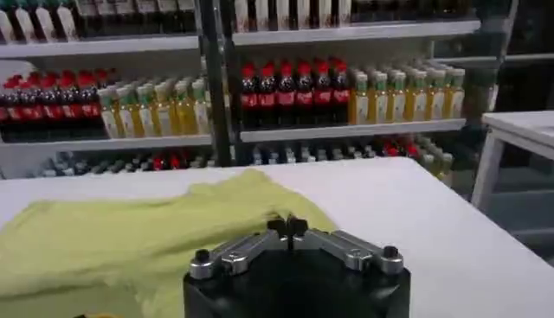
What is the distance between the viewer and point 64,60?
1312mm

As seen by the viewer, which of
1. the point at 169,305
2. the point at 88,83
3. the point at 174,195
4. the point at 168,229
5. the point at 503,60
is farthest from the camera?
the point at 88,83

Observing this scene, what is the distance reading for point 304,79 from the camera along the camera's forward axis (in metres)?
1.083

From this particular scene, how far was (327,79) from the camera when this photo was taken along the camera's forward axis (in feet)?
3.546

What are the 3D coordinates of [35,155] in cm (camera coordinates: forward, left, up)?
(134.6, 116.5, 4.2)

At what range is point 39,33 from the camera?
1037 mm

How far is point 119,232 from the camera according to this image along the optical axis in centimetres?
43.4

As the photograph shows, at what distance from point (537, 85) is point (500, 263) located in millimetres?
2004

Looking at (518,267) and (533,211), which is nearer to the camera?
(518,267)

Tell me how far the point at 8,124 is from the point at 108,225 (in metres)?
1.056

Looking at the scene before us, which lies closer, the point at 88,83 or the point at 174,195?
the point at 174,195

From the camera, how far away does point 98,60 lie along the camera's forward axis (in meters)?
1.303

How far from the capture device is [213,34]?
0.924 meters

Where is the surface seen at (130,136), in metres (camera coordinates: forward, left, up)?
(1.130, 0.595, 0.113)

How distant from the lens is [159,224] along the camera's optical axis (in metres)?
0.448

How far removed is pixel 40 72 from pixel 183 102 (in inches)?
32.18

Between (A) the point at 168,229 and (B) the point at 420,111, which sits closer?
(A) the point at 168,229

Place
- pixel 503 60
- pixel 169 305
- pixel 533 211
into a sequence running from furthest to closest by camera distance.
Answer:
pixel 533 211 > pixel 503 60 > pixel 169 305

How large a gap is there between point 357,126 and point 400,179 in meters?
0.579

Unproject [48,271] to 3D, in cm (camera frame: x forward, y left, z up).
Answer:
(34.4, 28.2, -13.0)

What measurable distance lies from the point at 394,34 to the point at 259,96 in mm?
536

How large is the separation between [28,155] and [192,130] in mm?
870

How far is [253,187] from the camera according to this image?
54.1 cm
